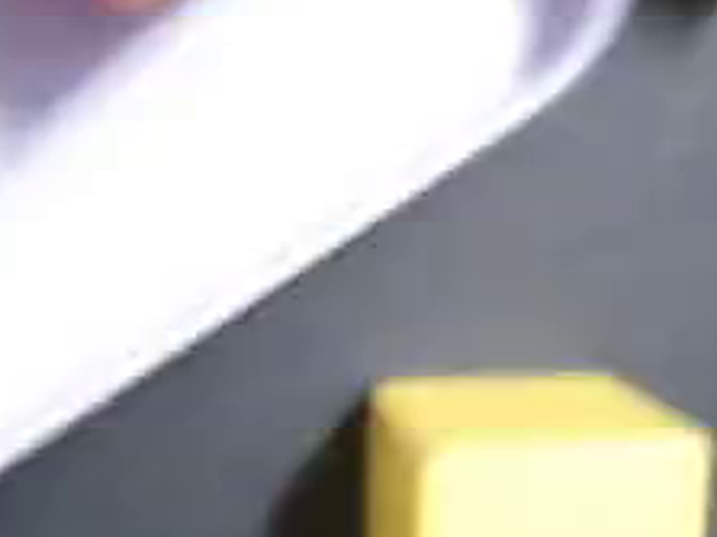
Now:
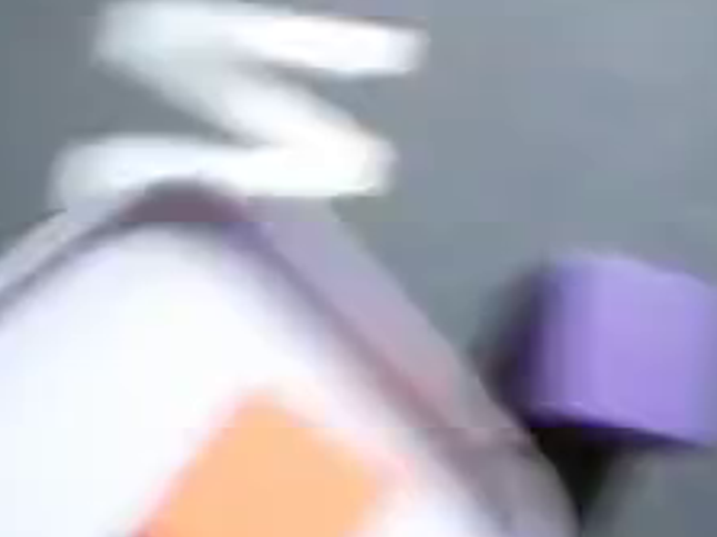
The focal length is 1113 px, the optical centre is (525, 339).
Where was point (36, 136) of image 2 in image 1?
out of view
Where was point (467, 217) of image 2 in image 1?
out of view
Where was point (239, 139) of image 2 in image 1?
out of view
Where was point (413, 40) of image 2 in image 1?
out of view
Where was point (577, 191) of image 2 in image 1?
out of view
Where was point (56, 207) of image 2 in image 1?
out of view
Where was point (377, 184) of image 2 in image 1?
out of view
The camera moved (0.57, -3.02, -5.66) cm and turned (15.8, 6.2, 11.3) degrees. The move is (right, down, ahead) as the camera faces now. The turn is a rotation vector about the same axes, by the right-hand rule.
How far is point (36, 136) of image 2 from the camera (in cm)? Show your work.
In image 1: out of view, so can't triangulate
Estimated depth ≈ 14.8 cm
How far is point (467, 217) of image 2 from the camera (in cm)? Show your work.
In image 1: out of view, so can't triangulate
Estimated depth ≈ 17.1 cm
